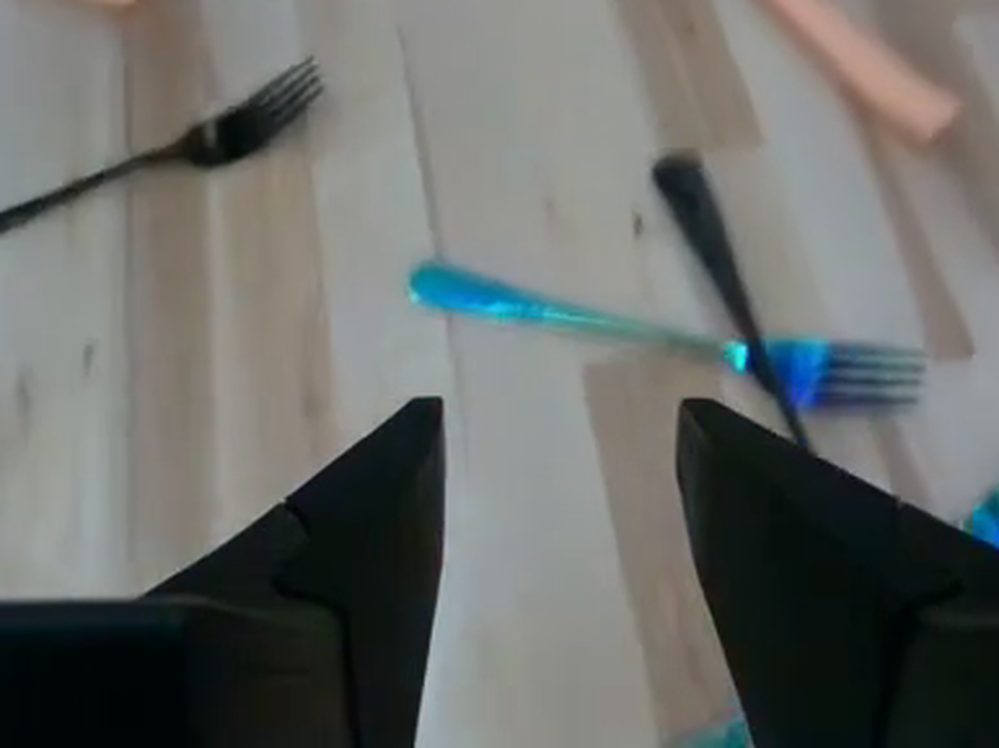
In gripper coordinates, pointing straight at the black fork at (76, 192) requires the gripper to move down.
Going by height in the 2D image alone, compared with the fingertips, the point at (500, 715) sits lower.
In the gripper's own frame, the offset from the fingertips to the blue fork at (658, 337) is 5.1 cm right, 6.2 cm down and 17.6 cm forward.
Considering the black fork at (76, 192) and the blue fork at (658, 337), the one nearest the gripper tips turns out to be the blue fork.
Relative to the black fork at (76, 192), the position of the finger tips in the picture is lower.
